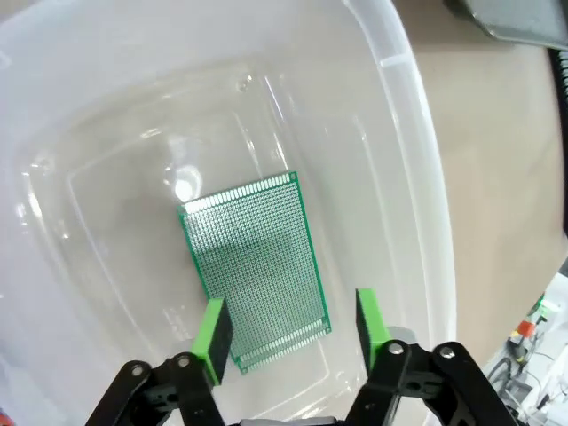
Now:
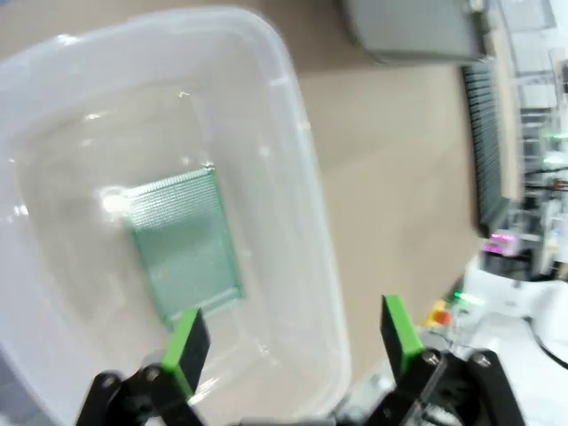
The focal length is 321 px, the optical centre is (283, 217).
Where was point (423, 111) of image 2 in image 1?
[524, 103]
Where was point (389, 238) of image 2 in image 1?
[488, 251]
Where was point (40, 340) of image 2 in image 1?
[81, 376]
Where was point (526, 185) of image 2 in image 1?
out of view
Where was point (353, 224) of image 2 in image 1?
[455, 237]
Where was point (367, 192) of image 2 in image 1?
[471, 198]
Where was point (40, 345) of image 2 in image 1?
[81, 381]
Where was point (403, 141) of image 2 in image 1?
[506, 138]
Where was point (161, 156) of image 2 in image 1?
[228, 159]
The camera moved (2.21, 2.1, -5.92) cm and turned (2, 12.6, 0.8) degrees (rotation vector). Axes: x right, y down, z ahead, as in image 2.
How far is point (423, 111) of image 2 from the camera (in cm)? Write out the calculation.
Same point in image 1: (524, 103)
Lens distortion: too large to triangulate
Depth by eye ≈ 45.2 cm
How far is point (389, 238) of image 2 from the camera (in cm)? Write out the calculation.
Same point in image 1: (488, 251)
Lens distortion: too large to triangulate
Depth by eye ≈ 44.3 cm
